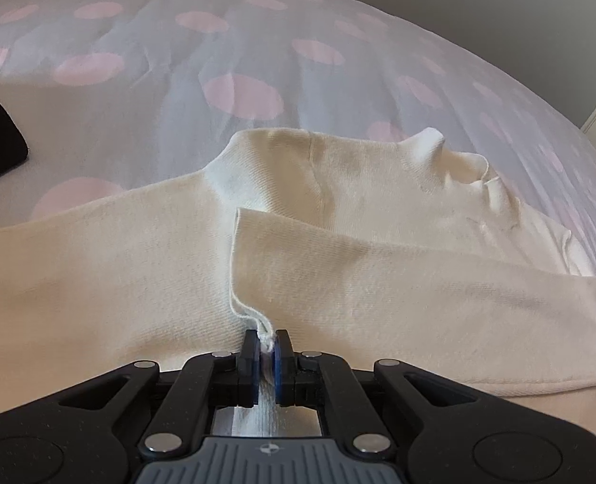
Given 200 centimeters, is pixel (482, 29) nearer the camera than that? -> yes
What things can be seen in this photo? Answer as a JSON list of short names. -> ["cream garment", "polka dot sheet", "black gripper", "black object at the left edge", "grey wall"]
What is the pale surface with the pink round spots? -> A polka dot bed sheet
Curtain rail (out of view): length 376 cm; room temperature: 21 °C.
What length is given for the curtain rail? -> The curtain rail's length is given as 376 cm.
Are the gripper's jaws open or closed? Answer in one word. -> Closed
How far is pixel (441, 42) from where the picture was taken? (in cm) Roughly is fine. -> 77
